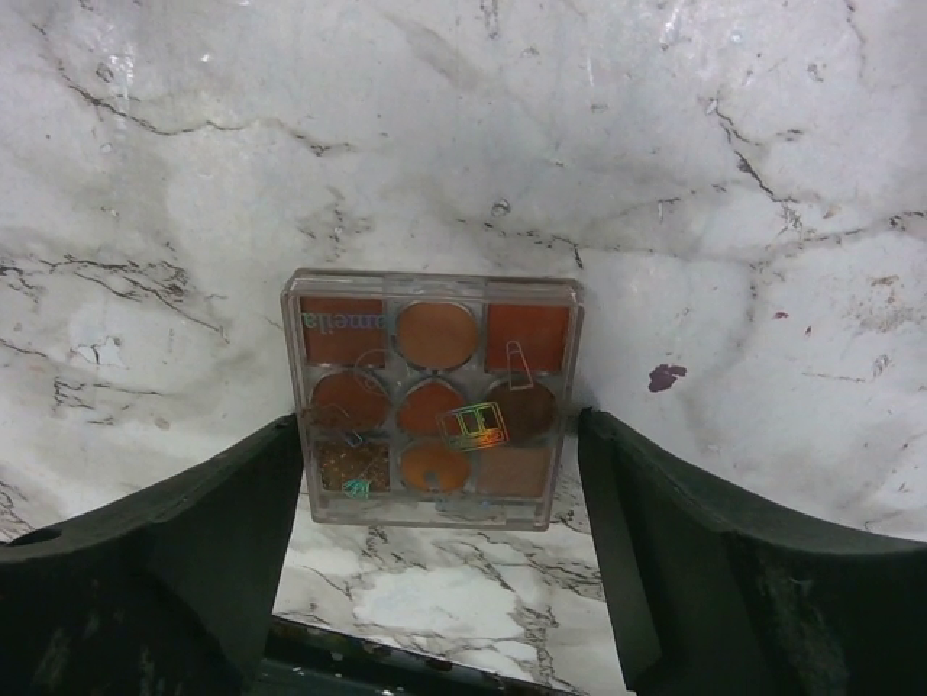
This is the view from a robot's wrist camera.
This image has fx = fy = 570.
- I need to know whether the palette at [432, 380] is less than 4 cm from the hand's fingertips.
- Yes.
